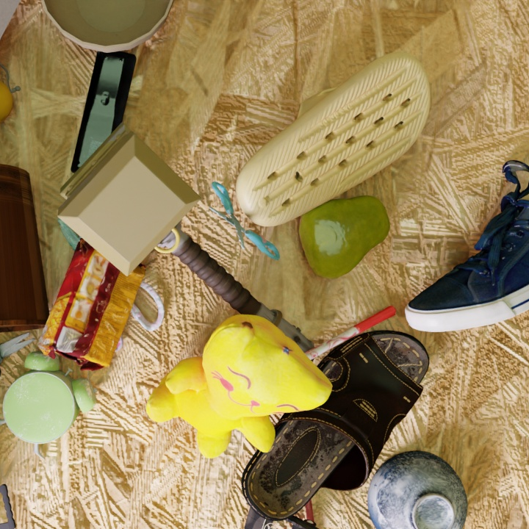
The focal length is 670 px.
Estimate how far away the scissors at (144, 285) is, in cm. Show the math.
Opposite edges: (58, 219), (118, 349)
Actual size across the view ≈ 16.5 cm
Size in the image = √((118 − 58)² + (349 − 219)²) = 143 px
Distance from the camera = focal length × actual size ÷ size in the image = 670 × 16.5 ÷ 143 = 77.3 cm
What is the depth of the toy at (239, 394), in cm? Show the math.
Opposite edges: (197, 447), (301, 348)
Actual size across the view ≈ 14.9 cm
Size in the image = √((301 − 197)² + (447 − 348)²) = 144 px
Distance from the camera = focal length × actual size ÷ size in the image = 670 × 14.9 ÷ 144 = 69.3 cm
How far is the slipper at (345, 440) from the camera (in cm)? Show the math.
Opposite edges: (403, 333), (264, 524)
Actual size across the view ≈ 26.0 cm
Size in the image = √((403 − 264)² + (524 − 333)²) = 236 px
Distance from the camera = focal length × actual size ÷ size in the image = 670 × 26.0 ÷ 236 = 73.8 cm
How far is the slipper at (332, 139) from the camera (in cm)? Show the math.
Opposite edges: (242, 210), (428, 80)
Actual size across the view ≈ 25.5 cm
Size in the image = √((428 − 242)² + (210 − 80)²) = 227 px
Distance from the camera = focal length × actual size ÷ size in the image = 670 × 25.5 ÷ 227 = 75.3 cm
